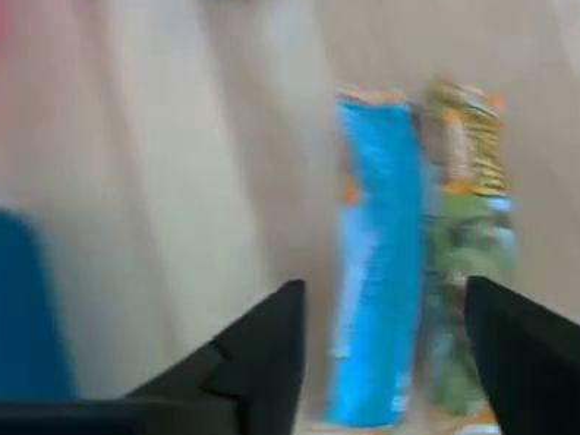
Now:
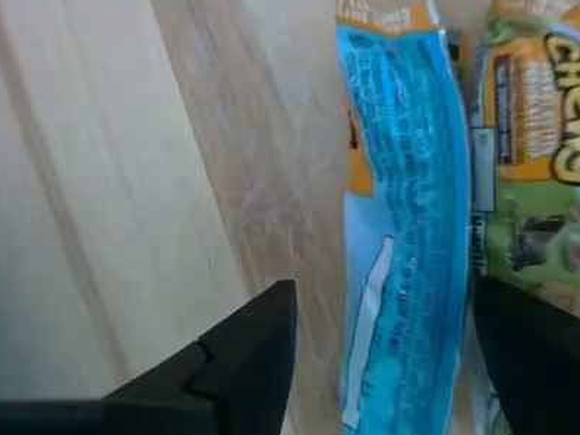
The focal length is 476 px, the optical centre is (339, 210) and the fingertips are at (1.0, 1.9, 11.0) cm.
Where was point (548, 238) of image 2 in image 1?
[468, 231]
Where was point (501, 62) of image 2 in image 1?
[437, 122]
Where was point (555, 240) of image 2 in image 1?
[472, 232]
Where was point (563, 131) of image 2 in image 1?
[477, 164]
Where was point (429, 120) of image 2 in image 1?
[395, 157]
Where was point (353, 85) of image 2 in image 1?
[346, 133]
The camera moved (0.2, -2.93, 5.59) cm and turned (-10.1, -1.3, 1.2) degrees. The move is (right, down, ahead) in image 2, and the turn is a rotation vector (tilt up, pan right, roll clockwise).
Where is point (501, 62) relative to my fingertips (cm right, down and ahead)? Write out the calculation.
Match in image 1: (437, 122)
Lens distortion: small
With the camera's turn undone = (437, 122) rotated by (10.1, 1.3, -1.2) degrees = (451, 28)
Shift in x = 451 − 501 = -50 px
Pixels from centre = 451 − 339 = 112 px
Depth = (focal length × move right − pixels from centre × move ahead) ÷ shift = (476 × 0.2 − 112 × 5.59) ÷ (-50) = (95.2 − 626.08) ÷ (-50) = -530.88 ÷ (-50) = 10.6 cm
Right of the camera = (x − centre x) × depth ÷ focal length = (501 − 339) × 10.6 ÷ 476 = 3.6 cm
Down from the camera = (y − centre y) × depth ÷ focal length = (62 − 210) × 10.6 ÷ 476 = -3.3 cm
Offset = (right, down, depth) − fingertips = (3.6, -3.3, 10.6) − (1.0, 1.9, 11.0) = (2.6, -5.2, -0.4) cm
Between the fingers? no
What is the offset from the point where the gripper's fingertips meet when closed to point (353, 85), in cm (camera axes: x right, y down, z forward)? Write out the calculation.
Match in image 1: (346, 133)
Lens distortion: small
With the camera's turn undone = (346, 133) rotated by (10.1, 1.3, -1.2) degrees = (355, 43)
Shift in y = 43 − 85 = -42 px
Pixels from centre = 43 − 210 = -167 px
Depth = (focal length × move down − pixels from centre × move ahead) ÷ shift = (476 × (-2.93) − (-167) × 5.59) ÷ (-42) = (-1394.68 − (-933.53)) ÷ (-42) = -461.15 ÷ (-42) = 11.0 cm
Right of the camera = (x − centre x) × depth ÷ focal length = (353 − 339) × 11.0 ÷ 476 = 0.3 cm
Down from the camera = (y − centre y) × depth ÷ focal length = (85 − 210) × 11.0 ÷ 476 = -2.9 cm
Offset = (right, down, depth) − fingertips = (0.3, -2.9, 11.0) − (1.0, 1.9, 11.0) = (-0.7, -4.8, 0.0) cm
Between the fingers? no
